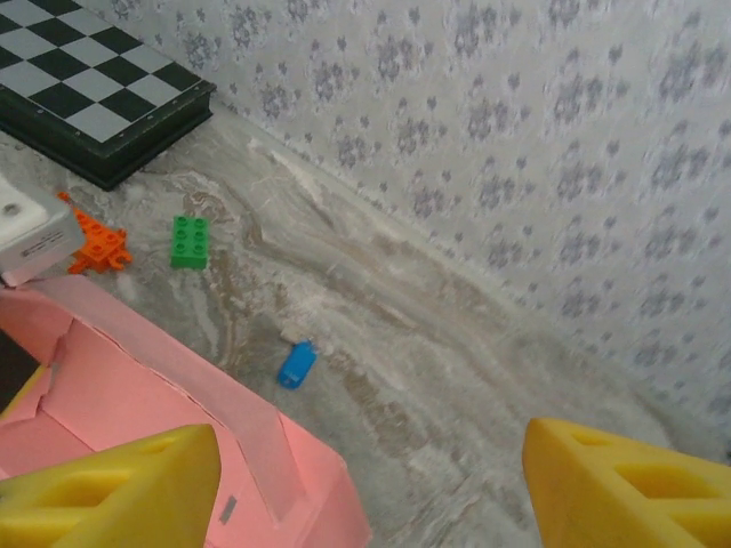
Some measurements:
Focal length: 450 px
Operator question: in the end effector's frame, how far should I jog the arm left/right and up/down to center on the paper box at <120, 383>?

left 5.7 inches, down 3.8 inches

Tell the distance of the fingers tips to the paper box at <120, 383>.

8.7 inches

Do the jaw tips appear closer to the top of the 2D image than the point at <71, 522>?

yes

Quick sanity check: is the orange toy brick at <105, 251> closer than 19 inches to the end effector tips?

yes

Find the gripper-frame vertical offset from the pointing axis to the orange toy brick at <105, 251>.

down 2.9 inches

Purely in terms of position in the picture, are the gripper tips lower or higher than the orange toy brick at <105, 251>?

lower

